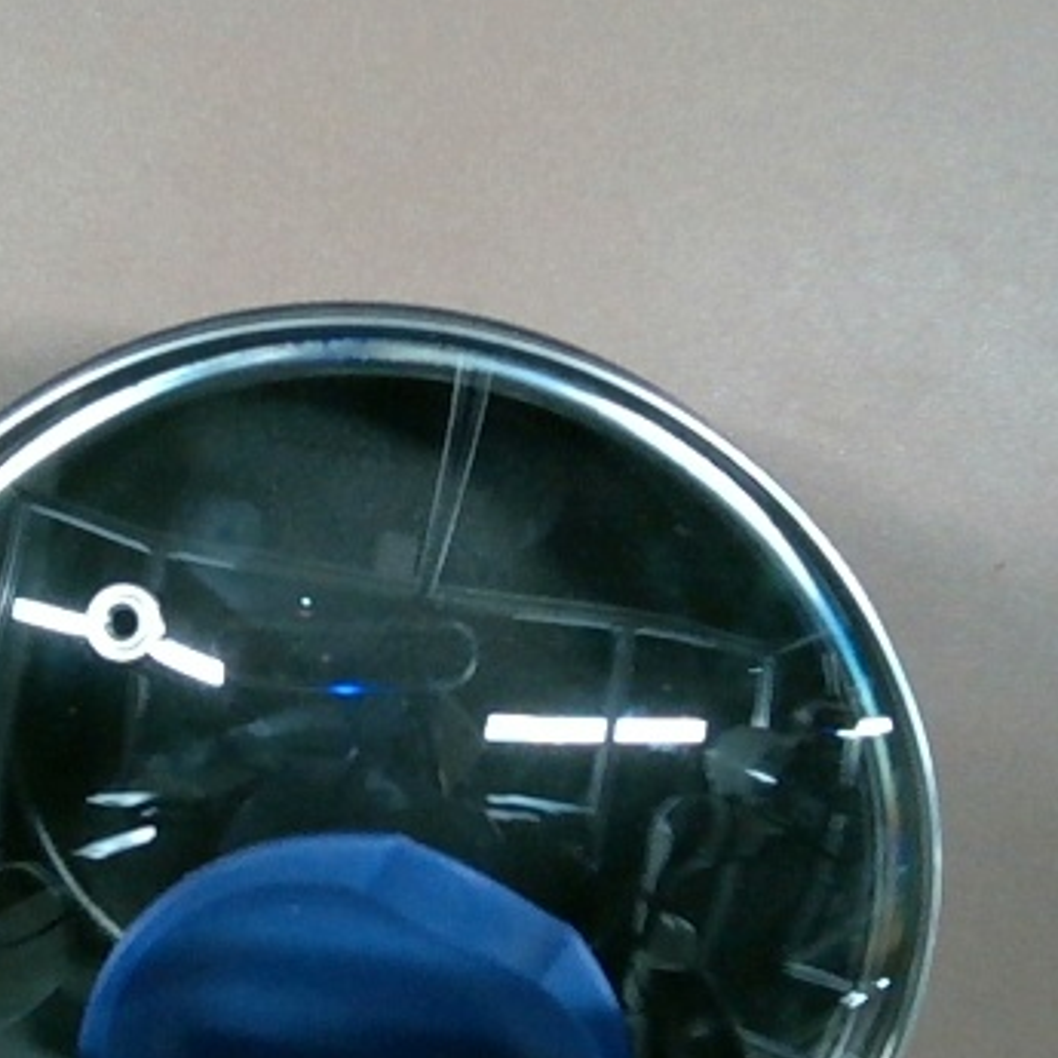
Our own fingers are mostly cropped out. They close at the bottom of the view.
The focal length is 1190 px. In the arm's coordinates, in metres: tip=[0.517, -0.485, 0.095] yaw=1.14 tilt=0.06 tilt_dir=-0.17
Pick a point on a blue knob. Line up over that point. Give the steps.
Blue knob: pixel (354, 1050)
Where the gripper would land: (312, 1039)
Offset right in the image ≈ 0.006 m
Offset up in the image ≈ 0.016 m
Image right, in the arm's axes = (cos(yaw), sin(yaw)) = (cos(1.14), sin(1.14)) = (0.418, 0.909)
Image up, in the arm's axes = (-sin(yaw), cos(yaw)) = (-0.909, 0.418)
Move = offset right × image right + offset up × image up = 0.006 × (0.418, 0.909) + 0.016 × (-0.909, 0.418) = (-0.012, 0.012) m
Target = tip + move = (0.517, -0.485) + (-0.012, 0.012) = (0.505, -0.473) m
Distance to move = √((-0.012)² + 0.012²) = 0.017 m
Lined up before moving (within 0.02 m)? 0.017 < 0.02, so yes
